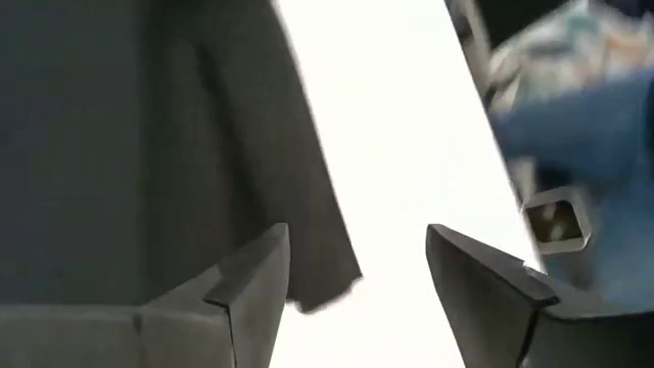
To get the tool pointing straight at the towel at pixel (175, 143), which way do I go and by how much (millimeters)?
=> Roughly 90 mm to the left and 18 mm up.
Quick check: fingertips to the towel at pixel (175, 143), along the approach axis, how far (millimeters)?
=> I'd say 71 mm.
